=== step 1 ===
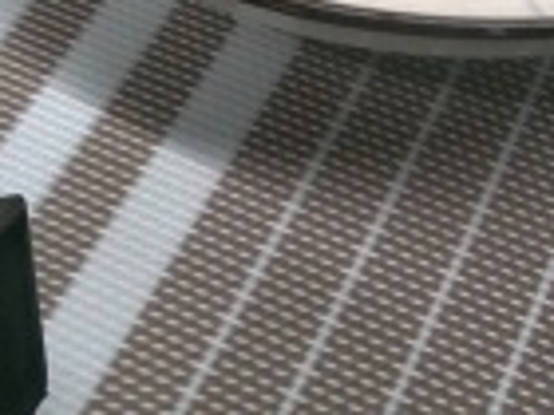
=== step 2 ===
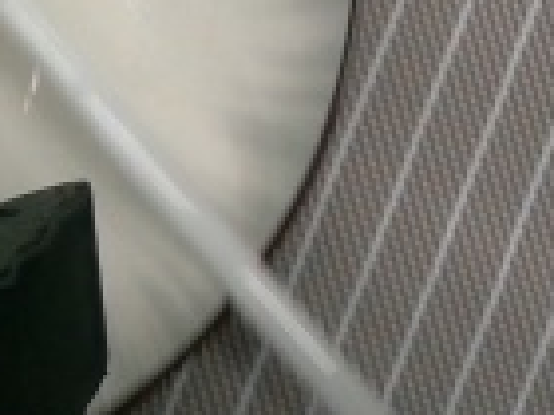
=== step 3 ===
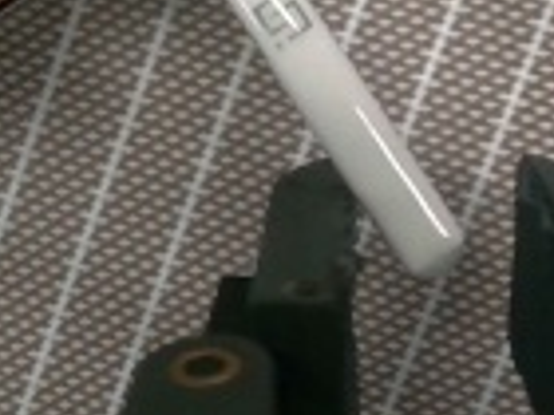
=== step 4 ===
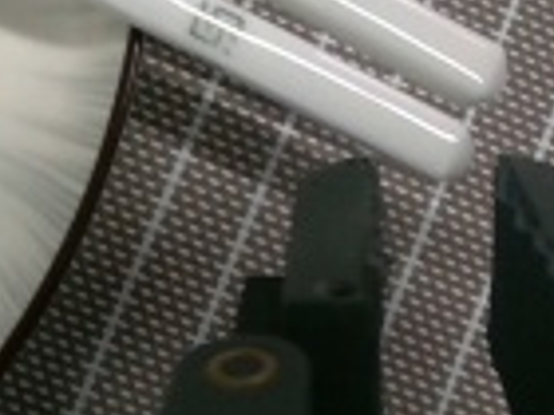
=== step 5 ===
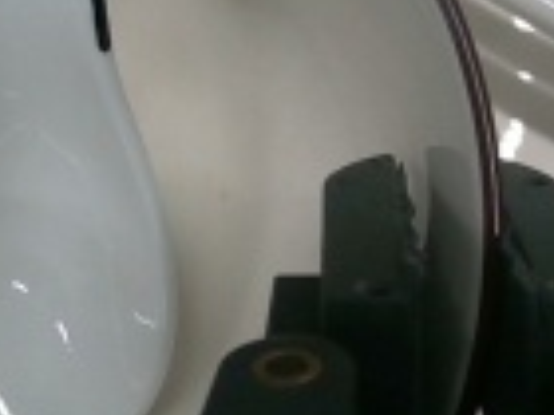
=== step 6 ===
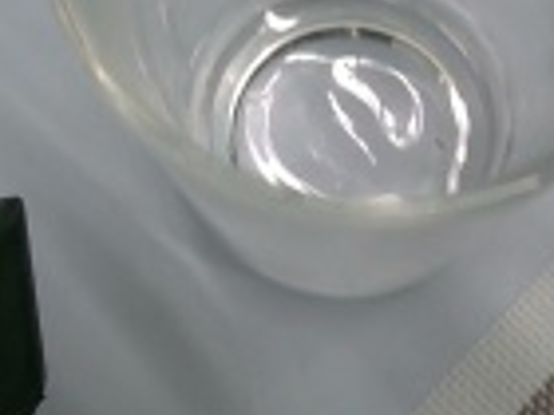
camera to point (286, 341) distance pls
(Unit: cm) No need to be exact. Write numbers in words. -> sixteen centimetres
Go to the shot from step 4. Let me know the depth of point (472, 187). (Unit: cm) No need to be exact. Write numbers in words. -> thirteen centimetres
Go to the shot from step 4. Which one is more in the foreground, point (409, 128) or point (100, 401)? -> point (409, 128)
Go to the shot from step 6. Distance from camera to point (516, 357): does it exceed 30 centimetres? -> no
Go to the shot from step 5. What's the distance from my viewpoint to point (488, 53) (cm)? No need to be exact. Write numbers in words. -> fifteen centimetres
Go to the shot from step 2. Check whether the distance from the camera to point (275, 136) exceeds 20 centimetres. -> no
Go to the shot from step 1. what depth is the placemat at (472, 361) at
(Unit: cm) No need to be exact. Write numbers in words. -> twelve centimetres
